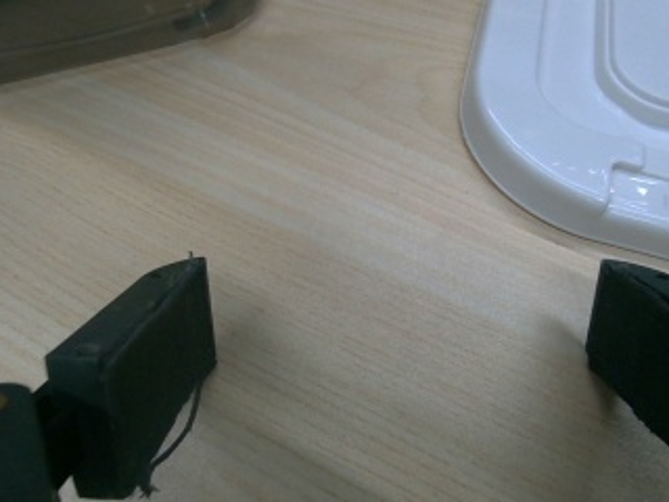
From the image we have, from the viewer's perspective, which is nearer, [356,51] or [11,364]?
[11,364]

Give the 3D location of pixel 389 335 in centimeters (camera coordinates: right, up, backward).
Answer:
(1.3, -1.9, -10.2)

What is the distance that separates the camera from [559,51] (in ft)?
0.429

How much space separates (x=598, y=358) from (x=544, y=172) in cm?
4.4

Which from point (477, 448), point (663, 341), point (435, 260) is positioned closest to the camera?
point (663, 341)

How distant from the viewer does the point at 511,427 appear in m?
0.091

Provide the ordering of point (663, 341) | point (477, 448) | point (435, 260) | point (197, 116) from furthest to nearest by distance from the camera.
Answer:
point (197, 116) > point (435, 260) > point (477, 448) > point (663, 341)

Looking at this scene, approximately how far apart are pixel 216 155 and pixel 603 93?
0.111 metres

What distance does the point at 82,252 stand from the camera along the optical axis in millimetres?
117

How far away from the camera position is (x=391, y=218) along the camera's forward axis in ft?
0.384

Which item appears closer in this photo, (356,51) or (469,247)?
(469,247)

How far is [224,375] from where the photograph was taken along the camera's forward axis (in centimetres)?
10.0

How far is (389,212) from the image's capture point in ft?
0.387

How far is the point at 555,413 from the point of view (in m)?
0.092

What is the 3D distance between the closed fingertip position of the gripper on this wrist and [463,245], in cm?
1.9

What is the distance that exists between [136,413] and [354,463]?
4.5 cm

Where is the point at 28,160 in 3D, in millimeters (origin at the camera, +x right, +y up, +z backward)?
(-87, 26, -133)

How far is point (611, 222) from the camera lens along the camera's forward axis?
0.342 ft

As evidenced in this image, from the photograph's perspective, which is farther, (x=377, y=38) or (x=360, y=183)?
(x=377, y=38)

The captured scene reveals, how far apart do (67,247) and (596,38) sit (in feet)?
0.529

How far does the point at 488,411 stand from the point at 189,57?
0.138m

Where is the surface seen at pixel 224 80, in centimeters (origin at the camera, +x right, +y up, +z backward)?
(-3.4, 5.4, -14.5)

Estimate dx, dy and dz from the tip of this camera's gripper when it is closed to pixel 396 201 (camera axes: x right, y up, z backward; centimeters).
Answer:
(0.1, 1.9, -0.8)

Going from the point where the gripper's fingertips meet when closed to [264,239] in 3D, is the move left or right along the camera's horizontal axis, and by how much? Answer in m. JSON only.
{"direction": "left", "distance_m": 0.032}

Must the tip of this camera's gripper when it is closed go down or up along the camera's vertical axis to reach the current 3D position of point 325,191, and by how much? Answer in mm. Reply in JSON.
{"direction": "up", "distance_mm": 22}

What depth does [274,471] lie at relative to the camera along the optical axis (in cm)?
9.0

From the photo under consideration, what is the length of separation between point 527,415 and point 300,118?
3.90 inches
